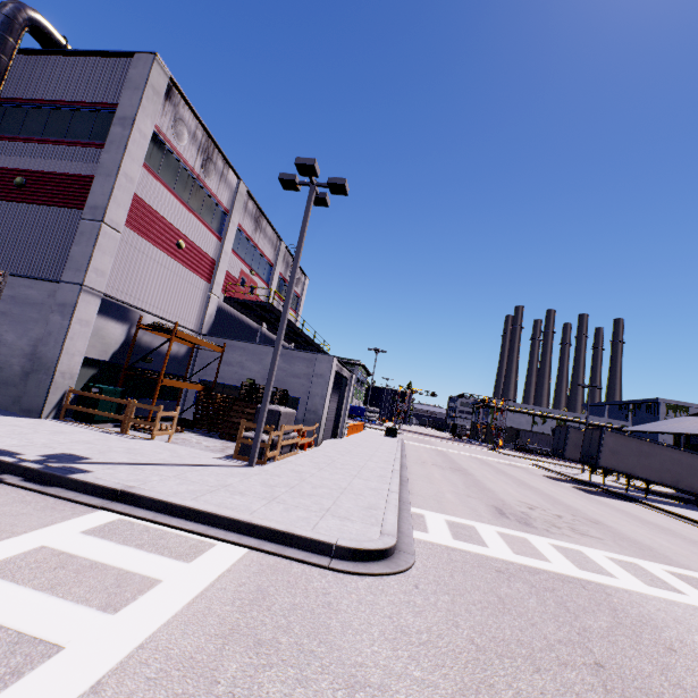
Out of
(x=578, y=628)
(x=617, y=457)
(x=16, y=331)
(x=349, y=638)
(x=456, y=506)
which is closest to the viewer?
(x=349, y=638)

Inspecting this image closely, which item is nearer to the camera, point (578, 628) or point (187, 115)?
point (578, 628)

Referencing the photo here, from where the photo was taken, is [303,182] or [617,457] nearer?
[303,182]

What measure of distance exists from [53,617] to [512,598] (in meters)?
6.37

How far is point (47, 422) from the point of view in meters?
12.2

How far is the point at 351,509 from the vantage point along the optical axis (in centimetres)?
867

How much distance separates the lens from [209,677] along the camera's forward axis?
10.8ft

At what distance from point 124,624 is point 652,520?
22502 mm

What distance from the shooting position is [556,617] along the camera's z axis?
223 inches

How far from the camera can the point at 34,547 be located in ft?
16.2

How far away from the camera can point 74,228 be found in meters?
14.1

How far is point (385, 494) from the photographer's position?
1097 centimetres

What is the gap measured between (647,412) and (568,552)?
292ft

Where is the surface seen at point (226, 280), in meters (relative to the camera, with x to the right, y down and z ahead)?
(-7.84, -4.35, 23.32)

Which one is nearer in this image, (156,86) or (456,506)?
(456,506)

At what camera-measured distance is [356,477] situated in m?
12.9

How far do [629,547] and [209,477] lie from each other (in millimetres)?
12677

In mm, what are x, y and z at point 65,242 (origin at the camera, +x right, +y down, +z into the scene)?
(-10905, -4095, 14056)

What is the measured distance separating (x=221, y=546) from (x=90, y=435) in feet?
26.9

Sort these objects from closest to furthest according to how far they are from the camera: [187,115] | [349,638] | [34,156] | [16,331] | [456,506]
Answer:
[349,638] → [456,506] → [16,331] → [34,156] → [187,115]

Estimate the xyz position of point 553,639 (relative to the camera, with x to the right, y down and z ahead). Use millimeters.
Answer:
(2842, 4043, 5020)

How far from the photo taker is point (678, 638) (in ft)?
18.8

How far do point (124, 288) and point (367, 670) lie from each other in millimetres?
16317
